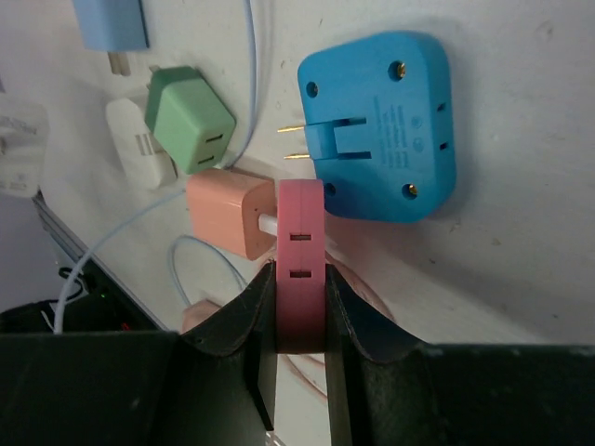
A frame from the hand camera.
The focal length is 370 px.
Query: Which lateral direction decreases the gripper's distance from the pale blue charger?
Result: left
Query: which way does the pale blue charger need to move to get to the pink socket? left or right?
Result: right
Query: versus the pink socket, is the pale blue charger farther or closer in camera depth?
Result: farther
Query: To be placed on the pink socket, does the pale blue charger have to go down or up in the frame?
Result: down
